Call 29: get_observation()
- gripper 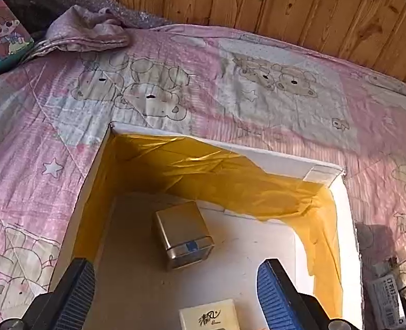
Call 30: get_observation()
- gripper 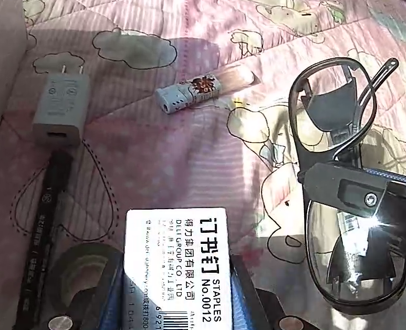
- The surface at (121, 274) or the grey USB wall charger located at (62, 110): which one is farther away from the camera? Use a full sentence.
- Of the surface at (121, 274) and the grey USB wall charger located at (62, 110), the one sitting further away is the grey USB wall charger located at (62, 110).
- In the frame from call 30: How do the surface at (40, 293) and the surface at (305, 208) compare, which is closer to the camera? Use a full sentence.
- The surface at (40, 293) and the surface at (305, 208) differ in depth, and the closer of them is the surface at (40, 293).
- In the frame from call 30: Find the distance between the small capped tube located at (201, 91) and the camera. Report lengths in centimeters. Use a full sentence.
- Looking through the camera, the small capped tube located at (201, 91) is about 22.7 centimeters away.
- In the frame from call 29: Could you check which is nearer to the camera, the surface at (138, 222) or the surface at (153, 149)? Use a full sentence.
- The surface at (138, 222) and the surface at (153, 149) differ in depth, and the closer of them is the surface at (153, 149).
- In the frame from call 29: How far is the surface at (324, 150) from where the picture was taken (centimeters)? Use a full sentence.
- The depth of the surface at (324, 150) is 46.5 centimeters.
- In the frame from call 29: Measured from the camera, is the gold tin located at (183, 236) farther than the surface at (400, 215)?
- no
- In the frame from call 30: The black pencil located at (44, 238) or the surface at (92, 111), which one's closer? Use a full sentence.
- The nearer to the camera, of the surface at (92, 111) and the black pencil located at (44, 238), is the black pencil located at (44, 238).
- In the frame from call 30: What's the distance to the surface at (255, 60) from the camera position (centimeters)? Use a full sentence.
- The surface at (255, 60) lies at roughly 27.1 centimeters from the camera.
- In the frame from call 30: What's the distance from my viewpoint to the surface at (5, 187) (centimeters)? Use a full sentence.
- The camera is separated from the surface at (5, 187) by 16.4 centimeters.
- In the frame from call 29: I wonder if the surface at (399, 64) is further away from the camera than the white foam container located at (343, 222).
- yes
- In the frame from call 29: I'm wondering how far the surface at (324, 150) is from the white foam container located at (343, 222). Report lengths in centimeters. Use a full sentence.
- Taking depth into account, the white foam container located at (343, 222) and the surface at (324, 150) are 21.9 centimeters apart.
